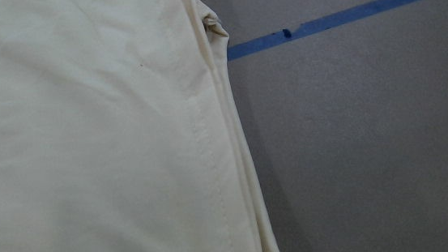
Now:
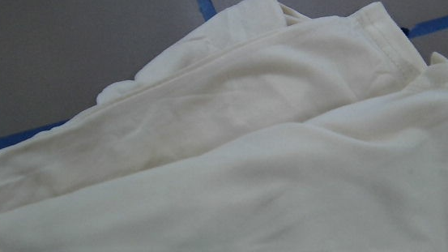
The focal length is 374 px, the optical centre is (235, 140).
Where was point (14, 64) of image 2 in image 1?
out of view
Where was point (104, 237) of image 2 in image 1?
out of view
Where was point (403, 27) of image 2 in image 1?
[287, 30]
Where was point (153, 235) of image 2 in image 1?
out of view
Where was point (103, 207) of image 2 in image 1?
out of view
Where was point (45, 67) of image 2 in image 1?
out of view
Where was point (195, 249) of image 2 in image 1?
out of view
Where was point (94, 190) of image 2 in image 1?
out of view
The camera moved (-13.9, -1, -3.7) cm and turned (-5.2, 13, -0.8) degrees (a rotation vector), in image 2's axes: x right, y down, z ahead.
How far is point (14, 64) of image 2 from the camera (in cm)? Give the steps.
In image 1: out of view, so can't triangulate
Depth by eye: about 24.4 cm
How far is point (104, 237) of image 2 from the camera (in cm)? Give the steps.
In image 1: out of view, so can't triangulate
Depth by eye: about 18.1 cm
